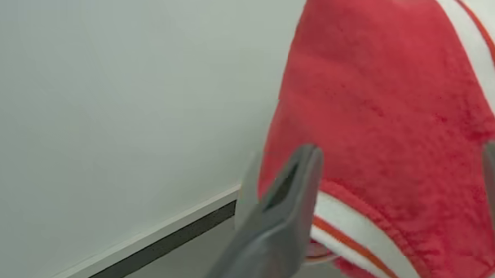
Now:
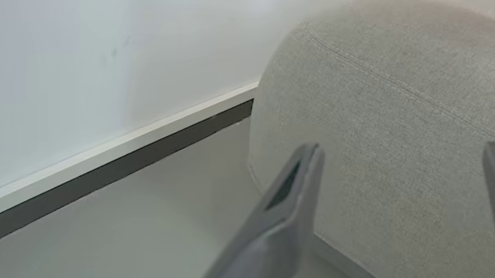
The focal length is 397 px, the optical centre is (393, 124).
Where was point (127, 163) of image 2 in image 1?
[141, 266]
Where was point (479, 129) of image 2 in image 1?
hidden
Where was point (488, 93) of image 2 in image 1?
hidden
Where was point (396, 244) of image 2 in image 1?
out of view
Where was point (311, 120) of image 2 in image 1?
hidden
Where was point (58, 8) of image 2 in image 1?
[84, 154]
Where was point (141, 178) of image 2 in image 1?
out of view
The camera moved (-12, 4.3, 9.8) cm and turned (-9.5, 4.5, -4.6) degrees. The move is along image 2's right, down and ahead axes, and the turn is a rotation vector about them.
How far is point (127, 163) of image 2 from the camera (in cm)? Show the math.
Match in image 1: (141, 266)
Lens distortion: too large to triangulate
Estimated depth ≈ 58.6 cm
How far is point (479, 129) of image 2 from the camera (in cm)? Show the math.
Match in image 1: hidden, so can't triangulate
Estimated depth ≈ 35.8 cm
